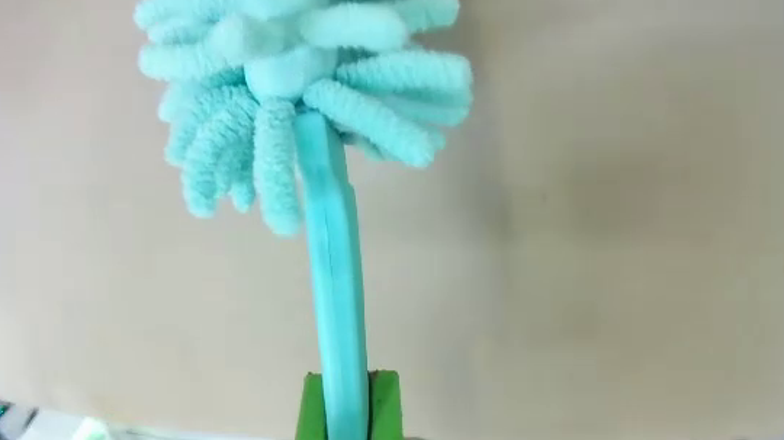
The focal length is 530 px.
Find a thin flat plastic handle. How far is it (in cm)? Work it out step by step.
Location: (339, 327)
Edges: (320, 356), (367, 352)
Span in the image = √((367 - 320)² + (356 - 352)²) = 47 px
Real span ≈ 1.0 cm
Depth = focal length · real span / span in the image = 530 · 1.0 / 47 = 11.3 cm
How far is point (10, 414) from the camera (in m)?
2.045
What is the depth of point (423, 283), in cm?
27.3
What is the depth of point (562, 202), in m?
0.223
